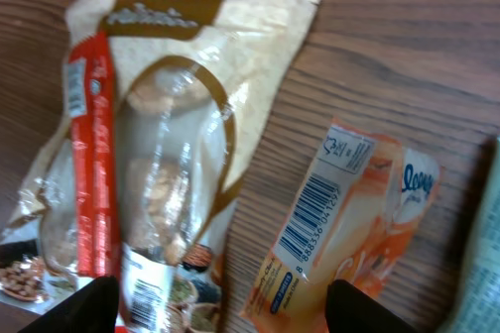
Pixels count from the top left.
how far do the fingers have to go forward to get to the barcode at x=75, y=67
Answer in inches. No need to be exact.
Roughly 4in.
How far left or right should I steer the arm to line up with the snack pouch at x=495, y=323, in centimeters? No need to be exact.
Right: 8cm.
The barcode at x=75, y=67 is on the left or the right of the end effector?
Left.
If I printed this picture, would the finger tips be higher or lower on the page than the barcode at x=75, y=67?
Lower.
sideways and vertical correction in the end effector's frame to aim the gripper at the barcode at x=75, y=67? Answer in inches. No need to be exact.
Left: 3in and up: 2in.
